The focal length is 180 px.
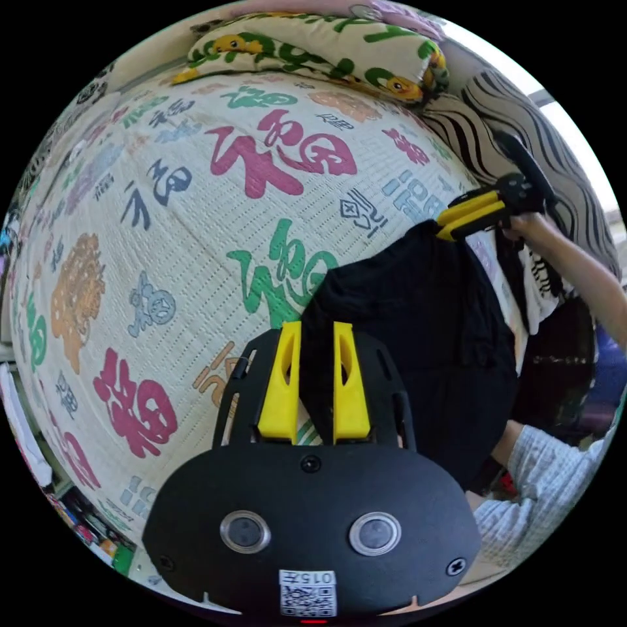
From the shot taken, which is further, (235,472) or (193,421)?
(193,421)

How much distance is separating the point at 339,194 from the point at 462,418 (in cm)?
38.0

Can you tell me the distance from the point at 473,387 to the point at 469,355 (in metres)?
0.064

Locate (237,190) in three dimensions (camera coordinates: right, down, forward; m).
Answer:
(-0.085, -0.141, 0.158)

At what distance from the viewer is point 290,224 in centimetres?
17.0

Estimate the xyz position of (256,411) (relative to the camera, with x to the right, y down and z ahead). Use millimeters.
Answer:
(-24, 37, 67)

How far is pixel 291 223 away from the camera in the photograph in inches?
6.71

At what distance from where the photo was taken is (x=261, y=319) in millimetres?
160

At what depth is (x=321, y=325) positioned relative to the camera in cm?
16.6

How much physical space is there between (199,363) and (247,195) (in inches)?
6.93

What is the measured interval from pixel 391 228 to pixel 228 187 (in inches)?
7.88

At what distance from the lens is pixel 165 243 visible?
0.139 m

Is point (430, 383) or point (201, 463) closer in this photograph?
point (201, 463)

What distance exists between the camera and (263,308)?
161 millimetres

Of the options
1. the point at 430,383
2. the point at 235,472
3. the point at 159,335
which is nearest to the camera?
the point at 235,472

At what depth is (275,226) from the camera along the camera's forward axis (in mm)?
167

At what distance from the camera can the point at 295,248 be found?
0.170m

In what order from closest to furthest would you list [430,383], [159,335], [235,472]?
1. [235,472]
2. [159,335]
3. [430,383]

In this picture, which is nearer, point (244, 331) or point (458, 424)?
point (244, 331)

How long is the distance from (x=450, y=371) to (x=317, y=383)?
0.640 feet

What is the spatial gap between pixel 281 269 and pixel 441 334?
0.702 ft

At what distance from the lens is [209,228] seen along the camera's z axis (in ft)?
0.494

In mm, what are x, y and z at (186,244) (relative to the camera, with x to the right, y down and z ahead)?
(-127, -75, 145)
